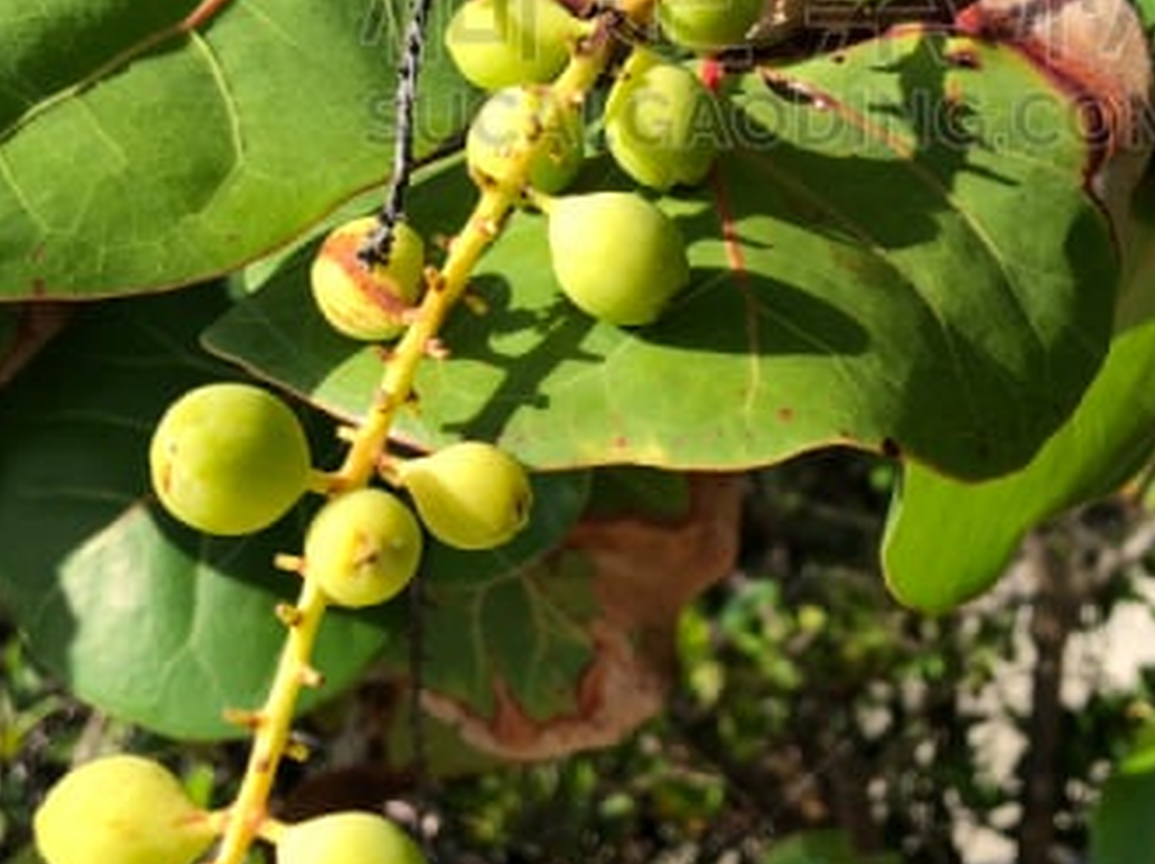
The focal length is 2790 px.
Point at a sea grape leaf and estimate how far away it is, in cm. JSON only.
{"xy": [796, 288], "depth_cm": 30.5}
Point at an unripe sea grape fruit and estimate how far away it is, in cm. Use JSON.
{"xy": [120, 830], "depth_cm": 27.6}
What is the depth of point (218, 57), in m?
0.319
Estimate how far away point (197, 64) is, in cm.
31.7
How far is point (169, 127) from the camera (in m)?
0.312
